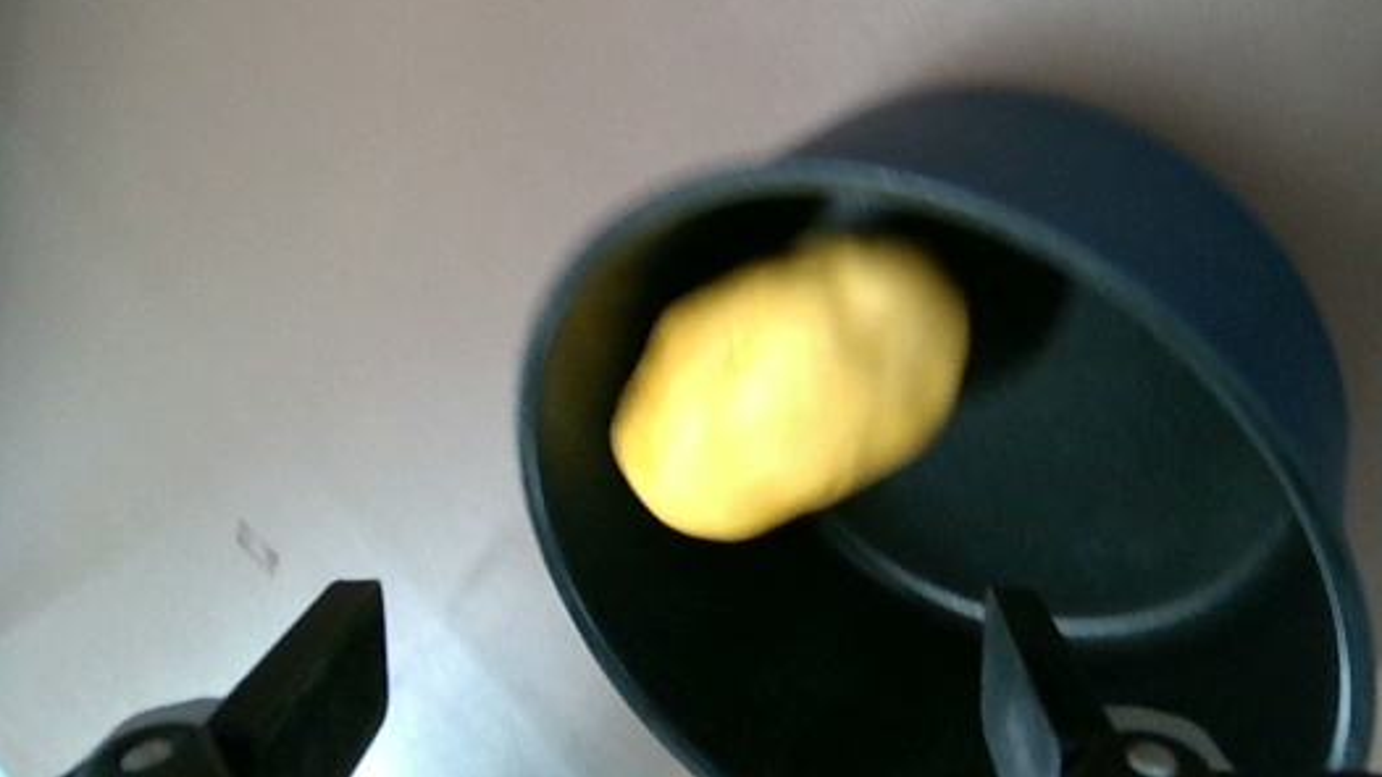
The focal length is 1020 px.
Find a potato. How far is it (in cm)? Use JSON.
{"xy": [794, 381], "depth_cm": 21.0}
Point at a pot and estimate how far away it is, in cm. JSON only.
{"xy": [1175, 395], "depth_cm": 23.3}
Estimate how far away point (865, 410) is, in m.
0.214
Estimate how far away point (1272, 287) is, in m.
0.195
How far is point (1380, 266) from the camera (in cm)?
20.7
